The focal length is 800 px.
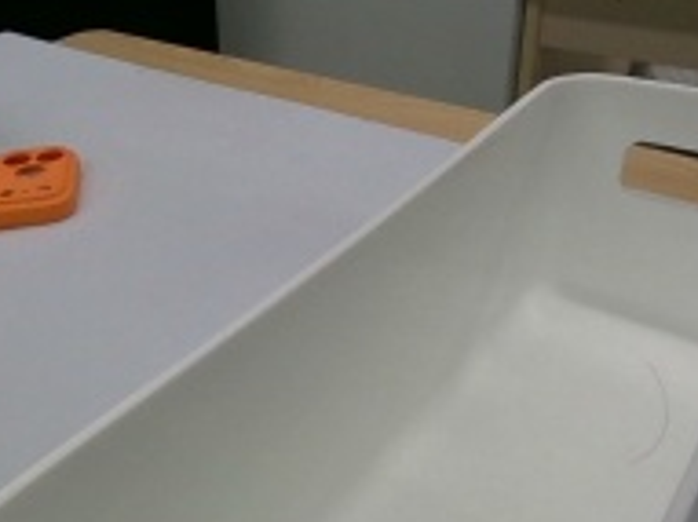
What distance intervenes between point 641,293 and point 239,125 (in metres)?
0.284

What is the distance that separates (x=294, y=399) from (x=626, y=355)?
15.7 centimetres

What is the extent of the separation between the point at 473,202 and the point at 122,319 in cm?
16.1

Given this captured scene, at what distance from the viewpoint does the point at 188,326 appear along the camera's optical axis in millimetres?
331

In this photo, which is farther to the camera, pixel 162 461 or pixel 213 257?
pixel 213 257

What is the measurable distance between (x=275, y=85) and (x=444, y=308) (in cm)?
39.8

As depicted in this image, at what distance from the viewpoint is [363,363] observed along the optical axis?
0.763 feet

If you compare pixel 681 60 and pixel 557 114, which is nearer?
pixel 557 114

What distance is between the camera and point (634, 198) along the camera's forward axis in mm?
311

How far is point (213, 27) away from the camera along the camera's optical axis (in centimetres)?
171.1

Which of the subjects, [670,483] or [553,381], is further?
[553,381]

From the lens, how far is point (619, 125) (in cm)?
30.3

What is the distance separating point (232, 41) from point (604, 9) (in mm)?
852

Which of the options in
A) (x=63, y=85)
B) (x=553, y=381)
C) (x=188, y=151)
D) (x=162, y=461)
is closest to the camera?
(x=162, y=461)

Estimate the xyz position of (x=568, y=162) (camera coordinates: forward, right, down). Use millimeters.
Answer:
(311, 81, -37)

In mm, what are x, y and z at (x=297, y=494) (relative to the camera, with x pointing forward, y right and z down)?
(221, -15, 66)

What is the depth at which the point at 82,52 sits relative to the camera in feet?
2.147

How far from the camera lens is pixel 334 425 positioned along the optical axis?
0.227m

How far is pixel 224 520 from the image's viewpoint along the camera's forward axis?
0.632ft

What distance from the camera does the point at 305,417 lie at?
8.36 inches

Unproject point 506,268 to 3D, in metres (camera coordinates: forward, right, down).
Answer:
(0.310, 0.058, 0.003)

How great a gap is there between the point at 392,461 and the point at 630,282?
126 millimetres

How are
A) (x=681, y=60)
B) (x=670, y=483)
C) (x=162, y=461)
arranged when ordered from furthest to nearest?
(x=681, y=60) > (x=670, y=483) > (x=162, y=461)
